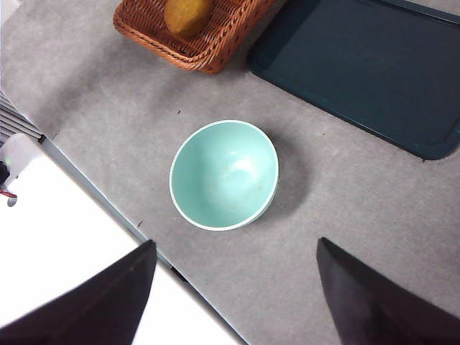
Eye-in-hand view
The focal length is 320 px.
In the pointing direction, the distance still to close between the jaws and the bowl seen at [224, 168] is 26 centimeters.
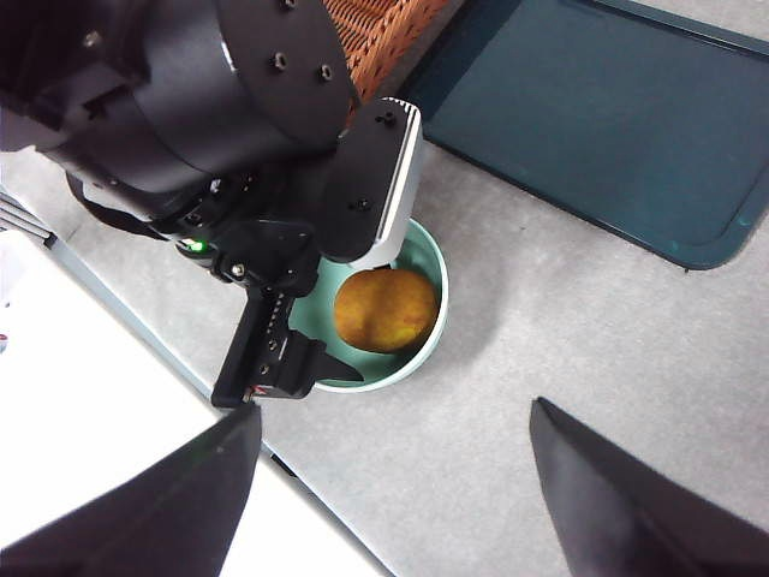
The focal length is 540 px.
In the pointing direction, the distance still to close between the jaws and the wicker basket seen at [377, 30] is 32 centimeters.
